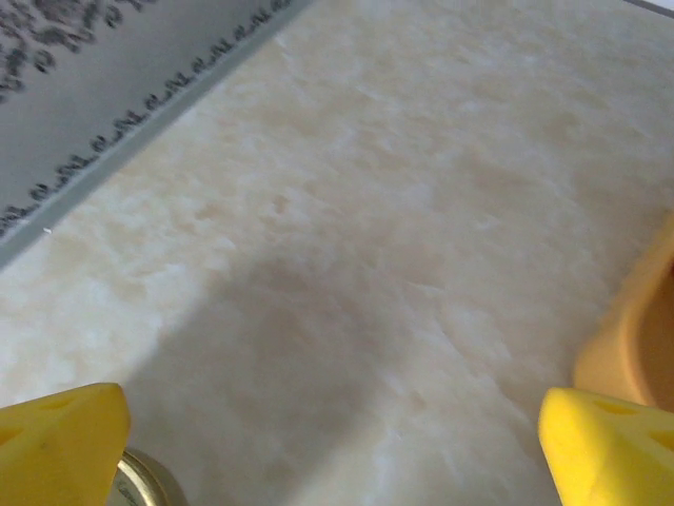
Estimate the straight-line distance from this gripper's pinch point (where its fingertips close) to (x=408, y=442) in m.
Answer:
0.14

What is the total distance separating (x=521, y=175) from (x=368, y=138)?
0.365ft

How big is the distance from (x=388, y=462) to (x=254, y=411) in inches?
2.83

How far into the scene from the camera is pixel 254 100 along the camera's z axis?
31.6cm

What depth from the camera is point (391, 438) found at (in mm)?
210

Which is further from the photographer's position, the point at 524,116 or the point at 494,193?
the point at 524,116

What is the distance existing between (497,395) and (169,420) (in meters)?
0.17

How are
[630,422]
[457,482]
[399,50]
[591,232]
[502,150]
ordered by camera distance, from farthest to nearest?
[399,50], [502,150], [591,232], [457,482], [630,422]

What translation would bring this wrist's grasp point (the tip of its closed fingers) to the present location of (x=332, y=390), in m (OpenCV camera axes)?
(0.000, 0.037, 0.126)

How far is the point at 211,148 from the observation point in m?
0.29

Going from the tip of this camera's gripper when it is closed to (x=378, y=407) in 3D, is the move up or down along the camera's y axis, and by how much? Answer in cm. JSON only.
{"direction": "down", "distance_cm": 4.5}

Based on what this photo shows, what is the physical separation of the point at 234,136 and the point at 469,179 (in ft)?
0.56

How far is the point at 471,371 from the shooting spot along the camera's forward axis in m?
0.23

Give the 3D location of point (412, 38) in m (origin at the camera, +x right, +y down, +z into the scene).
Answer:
(0.071, -0.188, 0.355)

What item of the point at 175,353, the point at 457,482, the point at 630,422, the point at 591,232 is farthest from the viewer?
the point at 591,232

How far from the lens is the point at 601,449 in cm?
7.4

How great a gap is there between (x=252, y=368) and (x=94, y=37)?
0.842 ft

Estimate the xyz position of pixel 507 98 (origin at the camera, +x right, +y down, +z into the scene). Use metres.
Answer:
(0.140, -0.124, 0.324)

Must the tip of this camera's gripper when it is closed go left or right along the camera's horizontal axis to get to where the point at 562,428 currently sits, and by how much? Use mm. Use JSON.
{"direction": "right", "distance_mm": 48}

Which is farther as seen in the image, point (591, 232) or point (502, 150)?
point (502, 150)

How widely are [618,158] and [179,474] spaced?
1.144 ft

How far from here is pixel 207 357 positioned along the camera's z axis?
0.740 ft

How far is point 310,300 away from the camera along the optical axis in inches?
9.55

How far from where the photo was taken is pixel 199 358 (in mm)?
225

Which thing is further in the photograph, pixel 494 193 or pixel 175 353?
pixel 494 193

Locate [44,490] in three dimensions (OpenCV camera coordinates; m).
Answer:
(-0.048, 0.039, 0.069)

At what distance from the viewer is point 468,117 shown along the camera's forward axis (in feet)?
1.03
